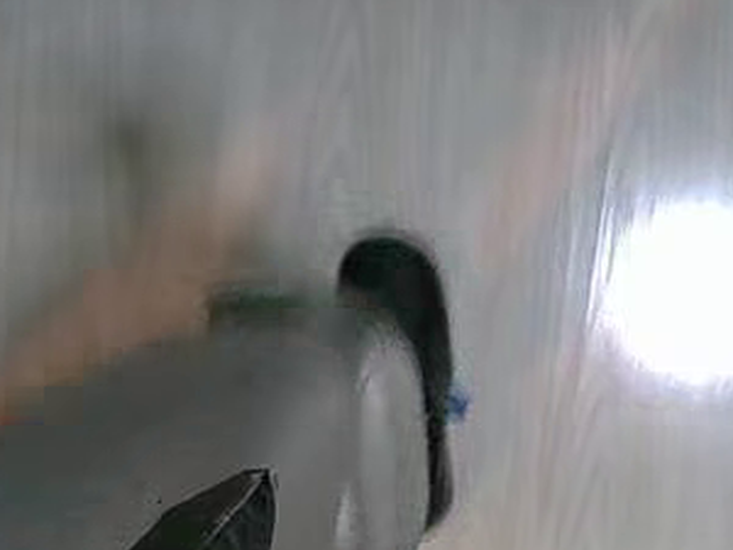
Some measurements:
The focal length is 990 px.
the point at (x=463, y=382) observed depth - 0.641 m
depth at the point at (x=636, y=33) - 0.612 m
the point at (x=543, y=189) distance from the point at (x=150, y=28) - 0.266 m
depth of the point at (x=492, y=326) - 0.627 m
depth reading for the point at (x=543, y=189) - 0.620 m
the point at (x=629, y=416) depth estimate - 0.621 m
